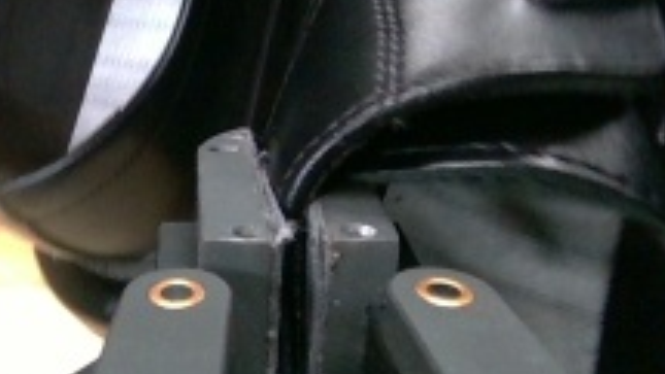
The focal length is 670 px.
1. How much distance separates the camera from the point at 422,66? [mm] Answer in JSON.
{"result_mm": 89}
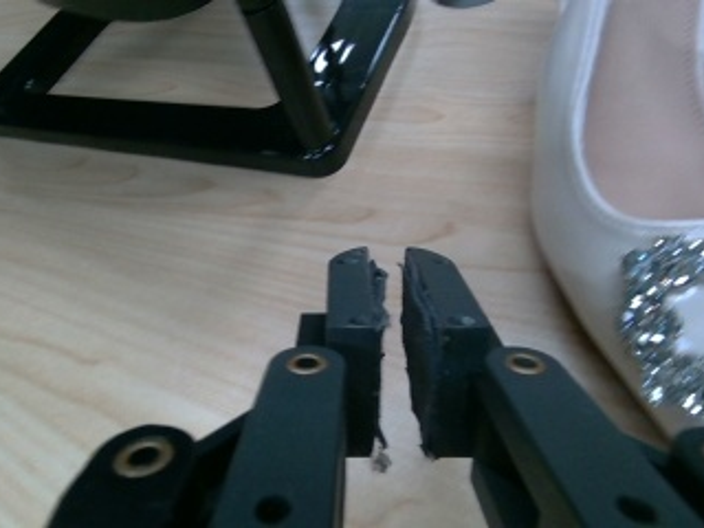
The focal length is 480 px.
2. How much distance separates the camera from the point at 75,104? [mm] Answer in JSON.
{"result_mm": 280}
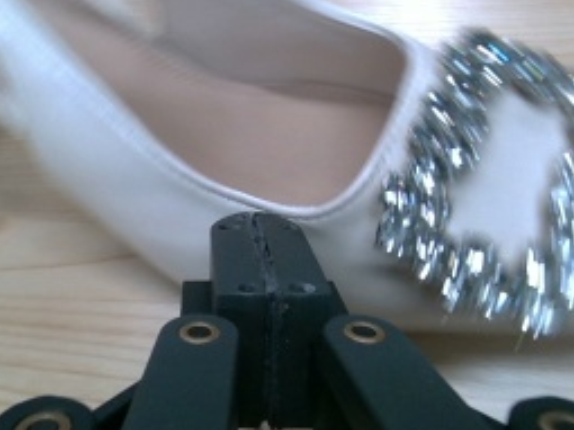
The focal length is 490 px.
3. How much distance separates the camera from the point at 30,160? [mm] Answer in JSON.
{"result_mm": 162}
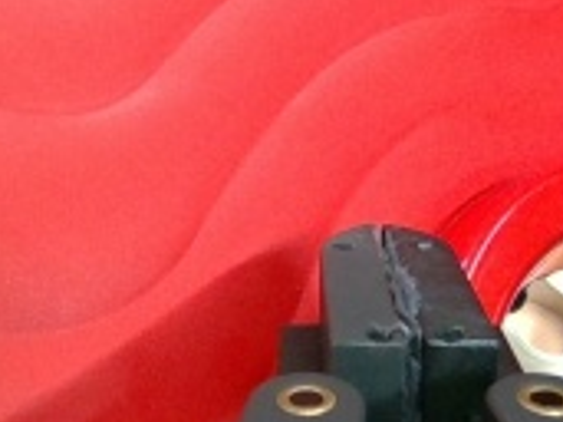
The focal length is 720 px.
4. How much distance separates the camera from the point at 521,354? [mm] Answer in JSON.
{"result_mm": 454}
